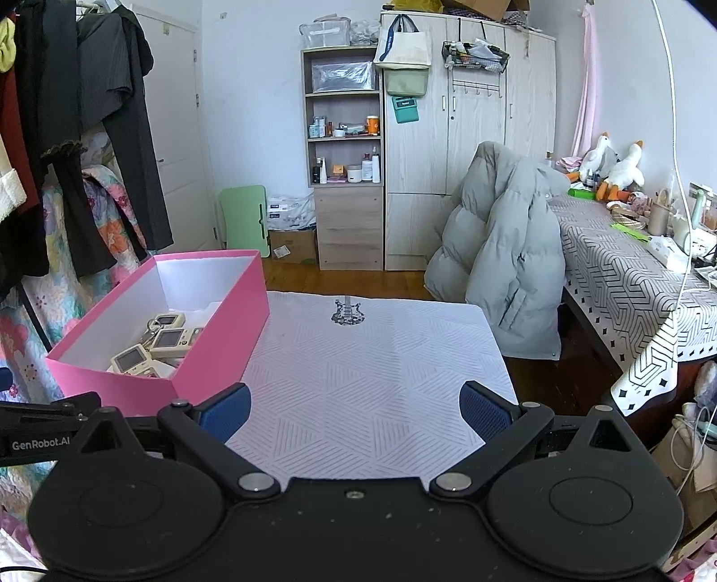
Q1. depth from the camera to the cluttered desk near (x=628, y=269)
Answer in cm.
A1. About 53.9 centimeters.

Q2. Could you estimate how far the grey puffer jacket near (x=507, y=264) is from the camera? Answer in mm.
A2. About 838 millimeters.

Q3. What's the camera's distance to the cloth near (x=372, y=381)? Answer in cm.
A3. About 39.7 centimeters.

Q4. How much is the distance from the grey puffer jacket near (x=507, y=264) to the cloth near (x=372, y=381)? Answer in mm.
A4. About 627 millimeters.

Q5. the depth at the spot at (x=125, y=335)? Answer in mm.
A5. About 417 millimeters.

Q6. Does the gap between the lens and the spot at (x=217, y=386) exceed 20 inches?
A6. No.

